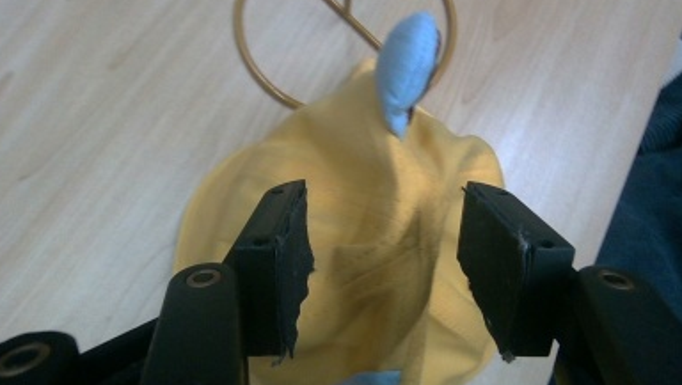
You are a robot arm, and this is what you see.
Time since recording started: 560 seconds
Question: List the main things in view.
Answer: yellow fabric item, blue fabric piece, tan cord, black gripper, table, dark blue fabric

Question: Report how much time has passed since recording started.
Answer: 560 seconds have passed since recording started.

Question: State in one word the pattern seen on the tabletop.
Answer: woodgrain

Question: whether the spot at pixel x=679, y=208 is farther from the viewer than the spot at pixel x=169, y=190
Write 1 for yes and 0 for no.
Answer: 1

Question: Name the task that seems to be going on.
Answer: picking up or handling a fabric item

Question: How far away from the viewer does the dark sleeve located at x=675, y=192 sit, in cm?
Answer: Around 30.3 centimetres

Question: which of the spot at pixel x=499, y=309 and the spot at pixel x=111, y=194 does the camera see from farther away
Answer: The spot at pixel x=111, y=194

